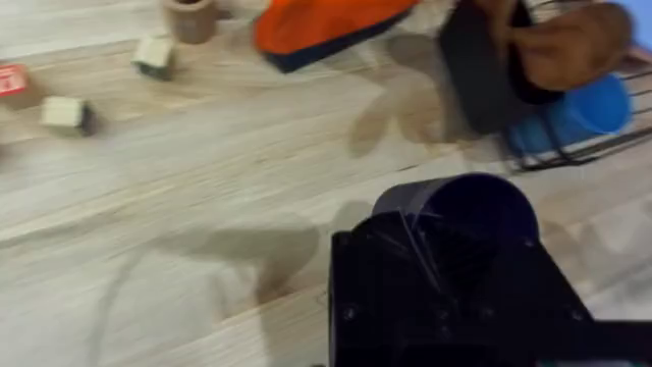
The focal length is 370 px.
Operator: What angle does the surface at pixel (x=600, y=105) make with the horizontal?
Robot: 82 deg.
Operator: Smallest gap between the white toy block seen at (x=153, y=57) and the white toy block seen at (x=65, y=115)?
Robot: 6 centimetres.
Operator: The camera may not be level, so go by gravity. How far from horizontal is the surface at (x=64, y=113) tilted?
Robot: 4 deg.
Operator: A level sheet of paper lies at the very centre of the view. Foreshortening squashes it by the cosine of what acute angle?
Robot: 19 deg.
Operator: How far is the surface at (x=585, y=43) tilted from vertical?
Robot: 6 deg.
